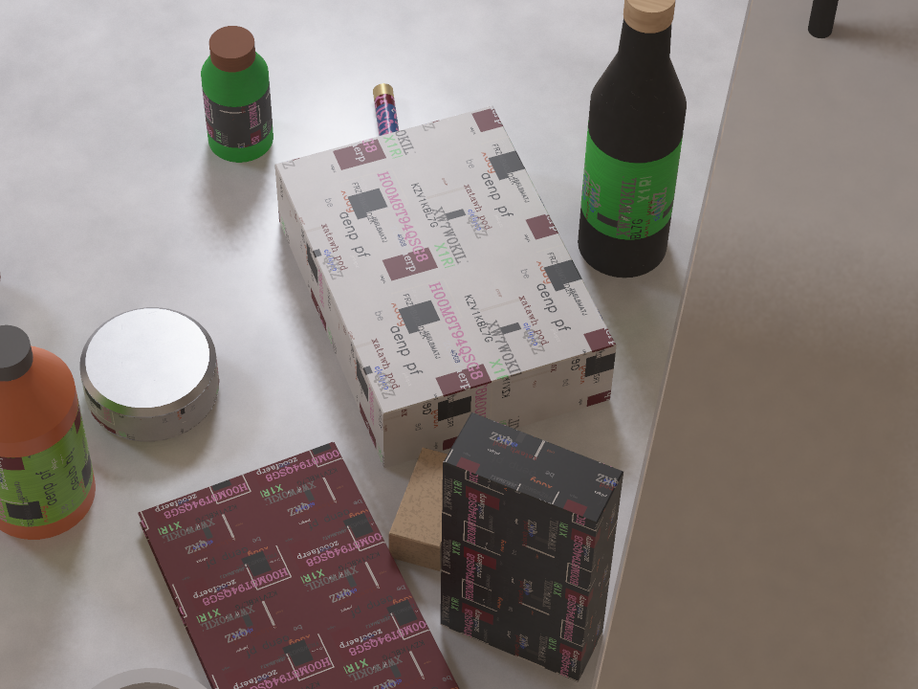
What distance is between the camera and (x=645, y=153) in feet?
4.608

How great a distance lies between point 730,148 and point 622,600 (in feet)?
1.938

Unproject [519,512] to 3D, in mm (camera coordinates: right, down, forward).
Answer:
(32, 89, 1209)

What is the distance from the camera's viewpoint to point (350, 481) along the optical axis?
1390 millimetres

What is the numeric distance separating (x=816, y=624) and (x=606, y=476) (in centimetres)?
100.1

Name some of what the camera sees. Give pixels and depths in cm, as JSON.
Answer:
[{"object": "box", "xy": [443, 283], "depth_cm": 142.3}]

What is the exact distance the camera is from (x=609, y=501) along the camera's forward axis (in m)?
1.197

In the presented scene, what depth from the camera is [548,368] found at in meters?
1.390

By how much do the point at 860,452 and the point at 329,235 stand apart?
0.969m

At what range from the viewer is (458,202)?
4.798ft

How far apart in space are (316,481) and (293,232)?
0.186 metres

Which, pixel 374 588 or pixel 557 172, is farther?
pixel 557 172

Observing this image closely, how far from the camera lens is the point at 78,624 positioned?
1342 millimetres

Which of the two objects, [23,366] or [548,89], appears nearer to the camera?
[23,366]

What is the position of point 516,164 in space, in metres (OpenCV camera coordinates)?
(0.038, -0.118, 1.483)

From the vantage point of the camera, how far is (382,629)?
1.329 meters

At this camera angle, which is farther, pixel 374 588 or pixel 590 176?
pixel 590 176

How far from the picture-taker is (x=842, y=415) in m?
2.292
